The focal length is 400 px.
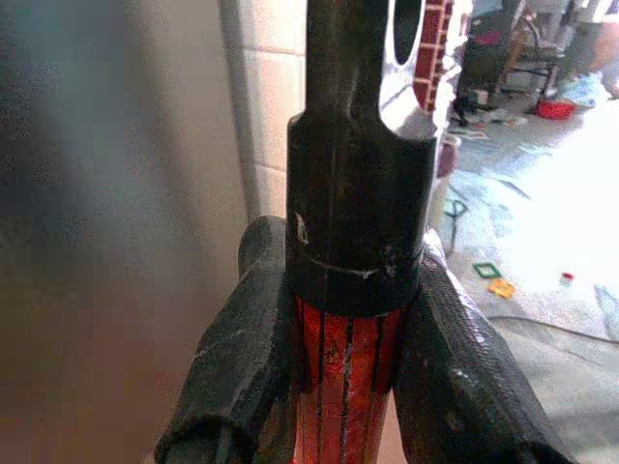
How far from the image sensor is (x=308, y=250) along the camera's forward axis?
6.3 centimetres

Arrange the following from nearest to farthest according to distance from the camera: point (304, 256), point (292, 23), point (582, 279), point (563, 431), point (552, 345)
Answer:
point (304, 256) < point (292, 23) < point (563, 431) < point (552, 345) < point (582, 279)

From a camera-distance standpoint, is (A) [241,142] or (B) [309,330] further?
(A) [241,142]

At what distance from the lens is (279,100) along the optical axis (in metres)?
0.747

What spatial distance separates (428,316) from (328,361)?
20mm

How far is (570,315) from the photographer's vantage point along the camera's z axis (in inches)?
43.31

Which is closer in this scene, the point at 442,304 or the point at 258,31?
the point at 442,304

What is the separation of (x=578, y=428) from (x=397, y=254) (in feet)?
3.414

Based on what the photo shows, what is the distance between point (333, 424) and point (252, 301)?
0.036 meters

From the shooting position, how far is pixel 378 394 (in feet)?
0.259

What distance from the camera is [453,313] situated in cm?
6.4

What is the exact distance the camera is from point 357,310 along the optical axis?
0.064 metres

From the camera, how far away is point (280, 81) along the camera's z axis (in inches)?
28.60

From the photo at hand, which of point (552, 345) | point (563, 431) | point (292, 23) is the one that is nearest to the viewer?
point (292, 23)

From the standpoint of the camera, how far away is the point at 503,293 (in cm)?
117.2

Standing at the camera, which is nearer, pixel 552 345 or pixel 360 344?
pixel 360 344

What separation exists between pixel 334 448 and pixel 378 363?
0.029 metres

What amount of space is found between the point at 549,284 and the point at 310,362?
135.8 centimetres

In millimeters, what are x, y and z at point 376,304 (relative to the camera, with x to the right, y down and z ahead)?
(11, 12, 64)

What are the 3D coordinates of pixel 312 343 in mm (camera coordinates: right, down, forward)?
(0, 20, 72)

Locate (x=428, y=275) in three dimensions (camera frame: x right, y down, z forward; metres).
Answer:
(0.022, 0.008, 0.072)

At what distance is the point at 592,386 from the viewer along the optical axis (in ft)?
3.012

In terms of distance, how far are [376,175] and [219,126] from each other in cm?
65.6
